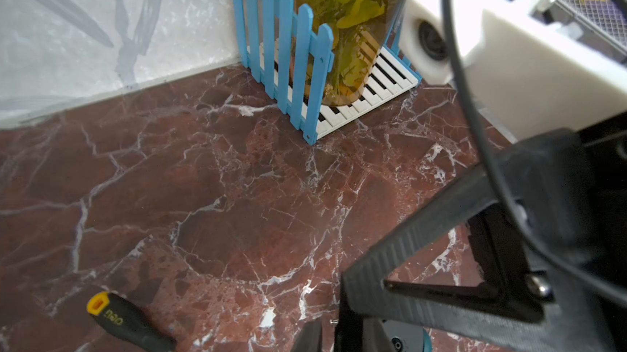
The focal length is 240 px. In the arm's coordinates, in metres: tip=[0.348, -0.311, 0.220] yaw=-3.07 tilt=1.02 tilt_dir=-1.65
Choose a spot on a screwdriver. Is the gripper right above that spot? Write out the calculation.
Screwdriver: pixel (114, 313)
Going straight down, the gripper lands at: (339, 333)
Gap right in the image ≈ -0.173 m
Gap up in the image ≈ 0.023 m
Image right, in the arm's axes = (cos(yaw), sin(yaw)) = (cos(-3.07), sin(-3.07)) = (-0.997, -0.072)
Image up, in the arm's axes = (-sin(yaw), cos(yaw)) = (0.072, -0.997)
Move = gap right × image right + gap up × image up = -0.173 × (-0.997, -0.072) + 0.023 × (0.072, -0.997) = (0.174, -0.010) m
Target = tip + move = (0.348, -0.311) + (0.174, -0.010) = (0.522, -0.321) m
Length of the move = √(0.174² + (-0.010)²) = 0.174 m
Lined up (within 0.02 m)? 0.174 ≥ 0.02, so no
